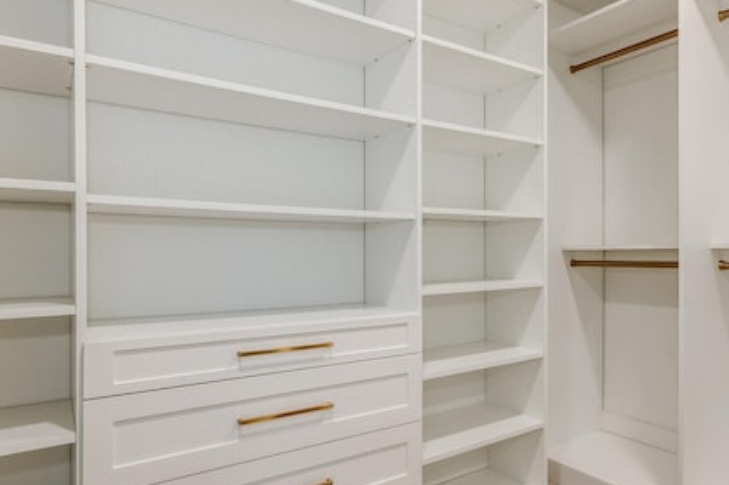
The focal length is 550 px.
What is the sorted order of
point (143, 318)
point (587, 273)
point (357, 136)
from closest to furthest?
point (143, 318)
point (357, 136)
point (587, 273)

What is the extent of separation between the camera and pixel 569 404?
2.76 meters

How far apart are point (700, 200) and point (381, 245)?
4.28 feet

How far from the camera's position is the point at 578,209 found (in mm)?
2787

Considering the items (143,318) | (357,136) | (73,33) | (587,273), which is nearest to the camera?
(73,33)

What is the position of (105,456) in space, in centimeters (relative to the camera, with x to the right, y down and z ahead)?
(-62, 52, 141)

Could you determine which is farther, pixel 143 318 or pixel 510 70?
pixel 510 70

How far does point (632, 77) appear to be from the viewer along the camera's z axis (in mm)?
2715

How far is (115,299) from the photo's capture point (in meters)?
1.81

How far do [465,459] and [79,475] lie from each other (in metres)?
1.62

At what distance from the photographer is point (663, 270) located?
2.61 meters

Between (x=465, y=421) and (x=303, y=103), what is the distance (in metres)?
1.46

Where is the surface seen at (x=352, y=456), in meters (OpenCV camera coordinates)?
(-0.03, 0.68, 1.75)

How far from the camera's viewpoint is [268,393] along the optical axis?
1.62 metres

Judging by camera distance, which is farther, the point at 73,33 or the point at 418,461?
the point at 418,461

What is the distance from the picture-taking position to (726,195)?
7.06 ft

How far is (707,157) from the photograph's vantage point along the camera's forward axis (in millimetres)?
2088

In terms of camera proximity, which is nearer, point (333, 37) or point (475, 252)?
point (333, 37)

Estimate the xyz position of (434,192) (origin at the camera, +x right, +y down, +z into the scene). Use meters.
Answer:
(0.32, -0.23, 2.44)

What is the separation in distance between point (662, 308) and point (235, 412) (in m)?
2.13

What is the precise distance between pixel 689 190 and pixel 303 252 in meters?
1.54

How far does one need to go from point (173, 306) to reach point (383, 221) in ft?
2.53

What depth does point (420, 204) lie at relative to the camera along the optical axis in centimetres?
191
